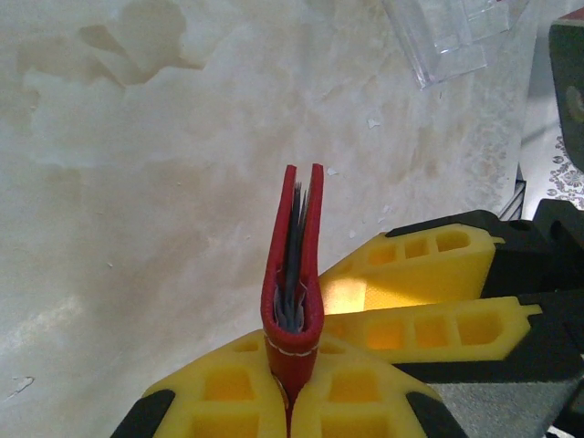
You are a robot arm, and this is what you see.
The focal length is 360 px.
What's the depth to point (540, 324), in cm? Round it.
about 8 cm

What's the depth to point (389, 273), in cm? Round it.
about 12 cm

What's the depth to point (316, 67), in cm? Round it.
about 20 cm

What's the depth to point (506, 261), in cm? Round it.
about 11 cm

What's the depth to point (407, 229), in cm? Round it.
about 14 cm

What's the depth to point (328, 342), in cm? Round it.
about 8 cm

